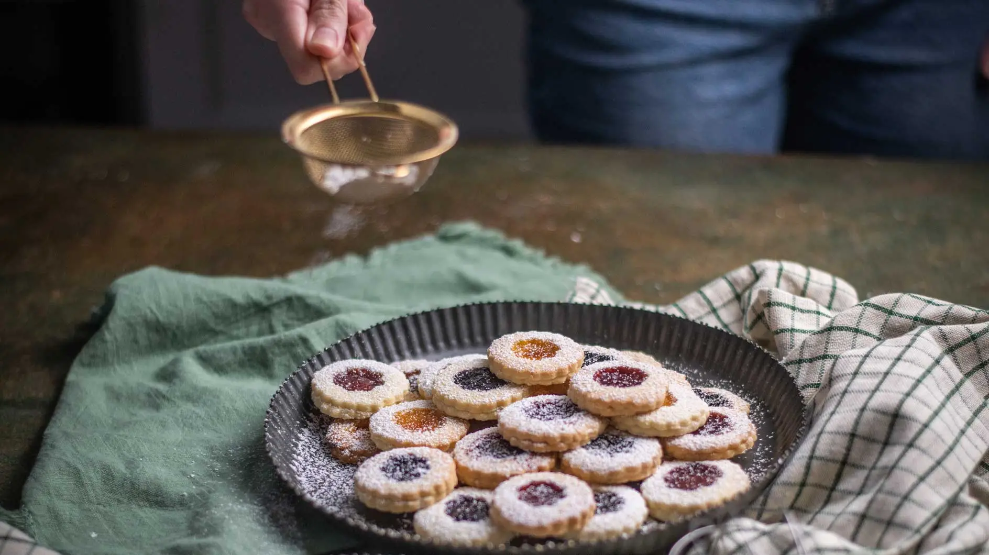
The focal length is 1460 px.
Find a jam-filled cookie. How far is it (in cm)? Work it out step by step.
Pixel: (548, 423)
Opposite edges: (497, 422), (606, 426)
Apparent size = √((606 - 497)² + (426 - 422)²) = 109 px
Physical size ≈ 5.3 cm
Depth = focal length × physical size / apparent size = 1460 × 5.3 / 109 = 71.0 cm
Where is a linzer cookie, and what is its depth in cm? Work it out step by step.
Pixel: (692, 488)
Opposite edges: (645, 498), (748, 476)
Apparent size = √((748 - 645)² + (498 - 476)²) = 105 px
Physical size ≈ 4.9 cm
Depth = focal length × physical size / apparent size = 1460 × 4.9 / 105 = 68.1 cm
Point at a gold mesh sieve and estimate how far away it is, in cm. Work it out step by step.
Pixel: (369, 143)
Opposite edges: (282, 136), (448, 148)
Apparent size = √((448 - 282)² + (148 - 136)²) = 166 px
Physical size ≈ 9.9 cm
Depth = focal length × physical size / apparent size = 1460 × 9.9 / 166 = 87.1 cm
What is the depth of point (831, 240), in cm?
106.0
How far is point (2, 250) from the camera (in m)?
1.025
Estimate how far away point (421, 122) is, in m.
0.869
